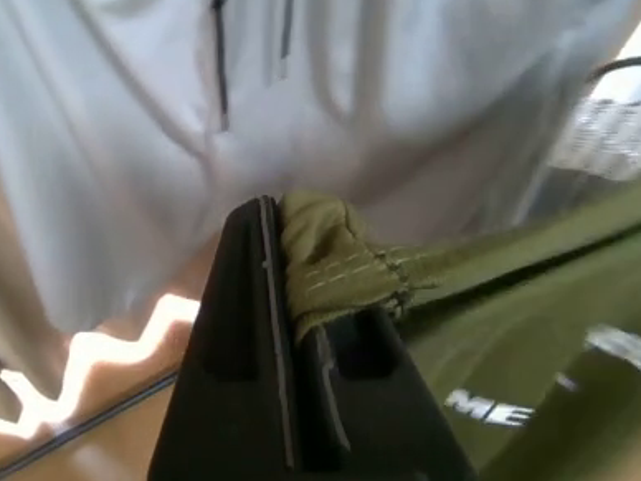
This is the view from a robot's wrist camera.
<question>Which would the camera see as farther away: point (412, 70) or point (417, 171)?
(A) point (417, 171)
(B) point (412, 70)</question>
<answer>(A) point (417, 171)</answer>
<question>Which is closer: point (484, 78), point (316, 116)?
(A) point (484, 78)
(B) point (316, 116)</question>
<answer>(A) point (484, 78)</answer>
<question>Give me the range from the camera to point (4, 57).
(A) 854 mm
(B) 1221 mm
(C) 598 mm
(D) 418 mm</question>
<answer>(D) 418 mm</answer>
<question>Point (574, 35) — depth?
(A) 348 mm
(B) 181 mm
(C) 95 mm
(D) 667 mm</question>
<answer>(A) 348 mm</answer>
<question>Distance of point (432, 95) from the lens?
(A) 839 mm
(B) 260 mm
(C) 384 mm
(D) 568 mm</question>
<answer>(C) 384 mm</answer>
